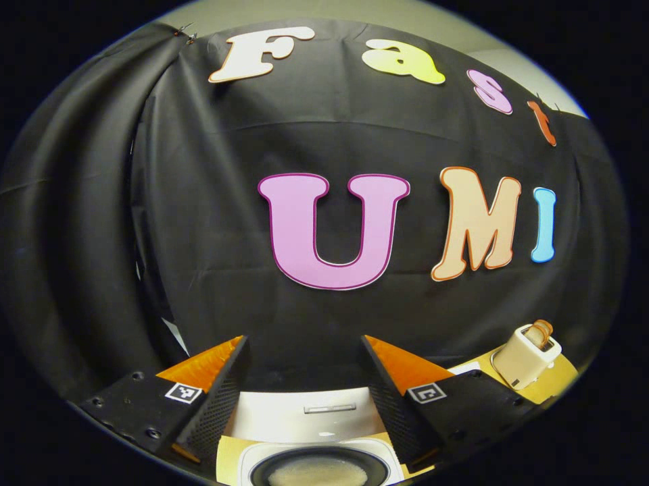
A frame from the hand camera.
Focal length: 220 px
What is the depth value of the spot at pixel (378,364), in millimetres? Answer: I'd say 98 millimetres.
dist the spot at pixel (179,196) to the spot at pixel (402,290), in millimetres? Answer: 553 millimetres
Please tell me the depth of the spot at pixel (230,284) as seen from the camera. (in millimetres) Answer: Approximately 424 millimetres.
Depth reading at the spot at pixel (293,268), in millimetres? Answer: Looks like 463 millimetres.
How far is the spot at pixel (378,364) from the spot at pixel (410,227), in millimetres? Answer: approx 393 millimetres
what depth is the spot at pixel (328,108) at
(in millimetres) Answer: 377 millimetres.
I want to know how far the spot at pixel (328,108) is from the spot at pixel (230,284). (in millimetres) Answer: Roughly 482 millimetres in a straight line.
Give me the depth of the spot at pixel (402,290). (in millimetres) Answer: Approximately 484 millimetres.
